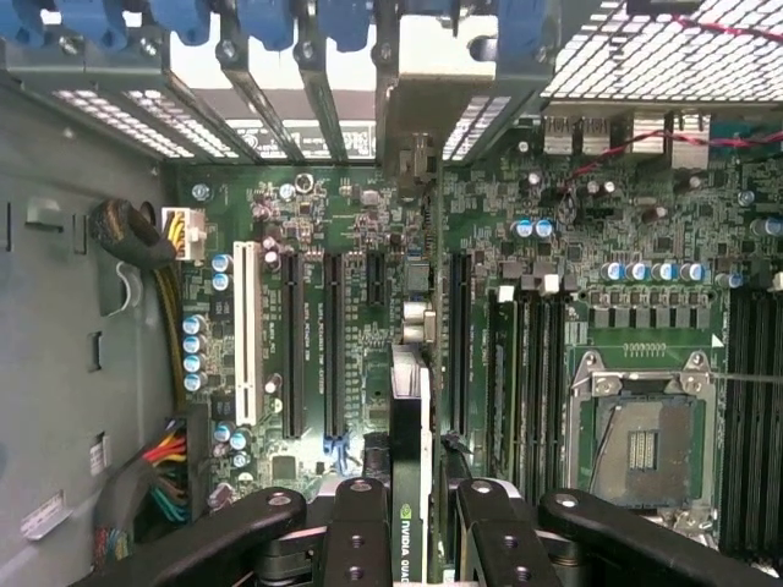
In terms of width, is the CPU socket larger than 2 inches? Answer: yes
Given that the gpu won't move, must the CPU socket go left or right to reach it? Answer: left
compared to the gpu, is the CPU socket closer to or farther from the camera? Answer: farther
